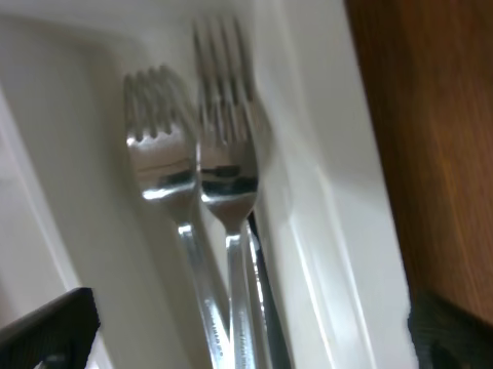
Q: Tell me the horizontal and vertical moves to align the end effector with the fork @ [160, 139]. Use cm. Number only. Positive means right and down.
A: [-3.9, -2.8]
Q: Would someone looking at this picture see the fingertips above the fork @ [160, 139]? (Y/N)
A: N
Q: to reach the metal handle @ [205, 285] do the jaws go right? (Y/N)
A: N
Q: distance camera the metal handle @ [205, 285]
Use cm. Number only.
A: 17.0
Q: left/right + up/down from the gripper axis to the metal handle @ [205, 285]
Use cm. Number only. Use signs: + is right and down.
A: [-2.3, 4.7]
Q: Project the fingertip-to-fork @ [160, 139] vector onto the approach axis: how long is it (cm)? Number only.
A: 6.9
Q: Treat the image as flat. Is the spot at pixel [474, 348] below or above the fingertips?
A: below
